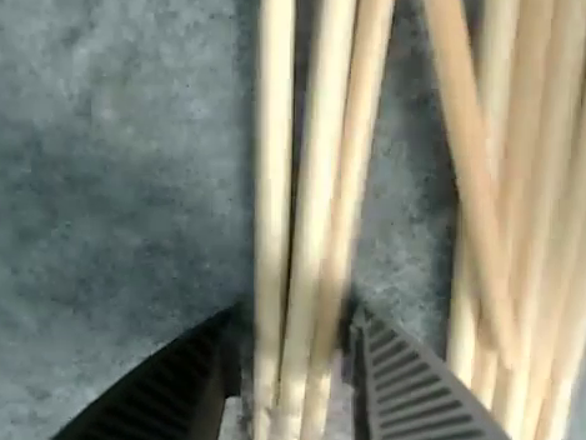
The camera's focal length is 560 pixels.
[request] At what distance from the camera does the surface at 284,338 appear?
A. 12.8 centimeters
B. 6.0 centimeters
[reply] A. 12.8 centimeters
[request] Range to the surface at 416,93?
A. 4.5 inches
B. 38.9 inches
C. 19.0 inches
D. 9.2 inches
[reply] A. 4.5 inches
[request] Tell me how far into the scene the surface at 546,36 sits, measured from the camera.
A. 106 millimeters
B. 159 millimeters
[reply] A. 106 millimeters
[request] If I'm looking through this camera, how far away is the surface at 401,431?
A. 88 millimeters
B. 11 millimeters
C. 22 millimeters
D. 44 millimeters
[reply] A. 88 millimeters
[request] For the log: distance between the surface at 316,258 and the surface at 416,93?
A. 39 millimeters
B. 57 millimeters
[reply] A. 39 millimeters
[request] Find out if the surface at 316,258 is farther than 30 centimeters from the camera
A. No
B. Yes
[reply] A. No
